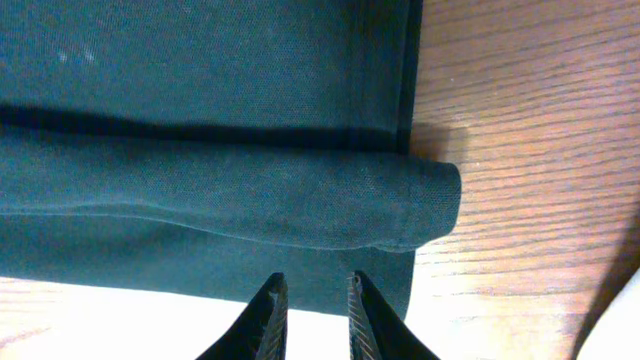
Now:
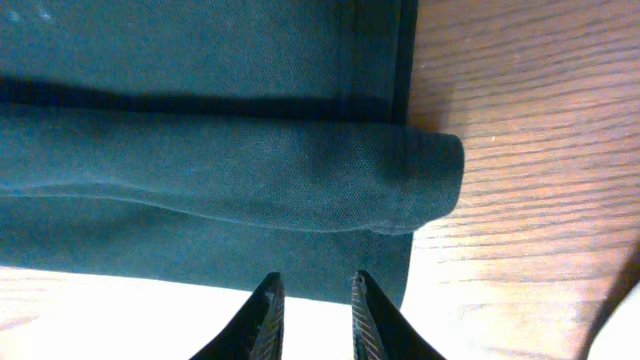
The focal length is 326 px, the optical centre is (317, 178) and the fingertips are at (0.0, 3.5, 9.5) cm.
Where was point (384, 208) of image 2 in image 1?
[389, 228]
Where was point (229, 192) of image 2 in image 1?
[248, 213]
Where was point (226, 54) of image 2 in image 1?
[249, 90]
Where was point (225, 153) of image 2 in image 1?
[246, 178]
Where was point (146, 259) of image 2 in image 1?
[166, 274]
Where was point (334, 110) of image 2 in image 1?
[344, 140]
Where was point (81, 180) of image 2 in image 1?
[112, 201]
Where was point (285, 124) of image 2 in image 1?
[301, 153]
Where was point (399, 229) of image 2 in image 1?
[402, 247]
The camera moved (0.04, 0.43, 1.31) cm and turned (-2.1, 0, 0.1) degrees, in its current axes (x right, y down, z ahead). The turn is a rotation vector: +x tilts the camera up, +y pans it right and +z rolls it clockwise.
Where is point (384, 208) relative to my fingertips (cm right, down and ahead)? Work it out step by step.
In image 1: (389, 228)
Lens distortion: small
With the camera's turn undone = (389, 228) rotated by (2.1, 0, -0.1) degrees = (389, 216)
Shift in y = 216 - 208 = 8 px, too small to triangulate
Depth by eye ≈ 11.3 cm
Right of the camera = (x - centre x) · depth / focal length = (384 - 317) · 11.3 / 326 = 2.3 cm
Down from the camera = (y - centre y) · depth / focal length = (208 - 178) · 11.3 / 326 = 1.0 cm
From the fingertips = (right, down, depth) - fingertips = (2.3, 1.0, 11.3) - (0.0, 3.5, 9.5) = (2.3, -2.5, 1.8) cm
Between the fingers? no
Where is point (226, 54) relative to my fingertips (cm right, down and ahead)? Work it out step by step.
In image 1: (249, 90)
Lens distortion: small
With the camera's turn undone = (249, 90) rotated by (2.1, 0, -0.1) degrees = (248, 77)
Shift in y = 77 - 54 = 23 px
Pixels from centre = 77 - 178 = -101 px
Depth = (focal length · move down - pixels from centre · move ahead) / shift = (326 · 0.43 - (-101) · 1.31) / 23 = (140.18 - (-132.31)) / 23 = 272.49 / 23 = 11.8 cm
Right of the camera = (x - centre x) · depth / focal length = (226 - 317) · 11.8 / 326 = -3.3 cm
Down from the camera = (y - centre y) · depth / focal length = (54 - 178) · 11.8 / 326 = -4.5 cm
From the fingertips = (right, down, depth) - fingertips = (-3.3, -4.5, 11.8) - (0.0, 3.5, 9.5) = (-3.3, -8.0, 2.3) cm
Between the fingers? no
